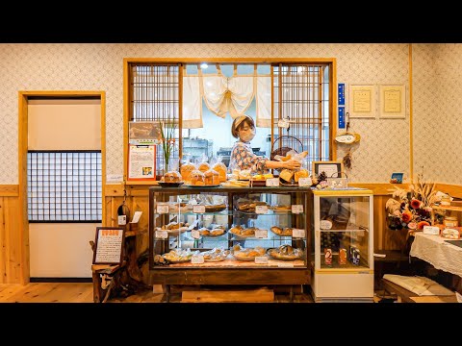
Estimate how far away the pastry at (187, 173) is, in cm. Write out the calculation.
Edges: (186, 162), (186, 181)
Physical span ≈ 20.4 cm
Apparent span = 181 - 162 = 19 px
Focal length ≈ 340 px
Distance = focal length * physical span / apparent span = 340 * 20.4 / 19 = 365.1 cm
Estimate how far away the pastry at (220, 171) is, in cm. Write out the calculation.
Edges: (215, 162), (226, 180)
Physical span ≈ 22.3 cm
Apparent span = sqrt((226 - 215)^2 + (180 - 162)^2) = 21 px
Distance = focal length * physical span / apparent span = 340 * 22.3 / 21 = 361.0 cm
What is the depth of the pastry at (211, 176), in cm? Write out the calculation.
Edges: (211, 169), (211, 185)
Physical span ≈ 16.9 cm
Apparent span = 185 - 169 = 16 px
Distance = focal length * physical span / apparent span = 340 * 16.9 / 16 = 359.1 cm
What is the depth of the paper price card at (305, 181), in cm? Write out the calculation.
Edges: (298, 182), (312, 182)
Physical span ≈ 14.6 cm
Apparent span = 312 - 298 = 14 px
Distance = focal length * physical span / apparent span = 340 * 14.6 / 14 = 354.6 cm
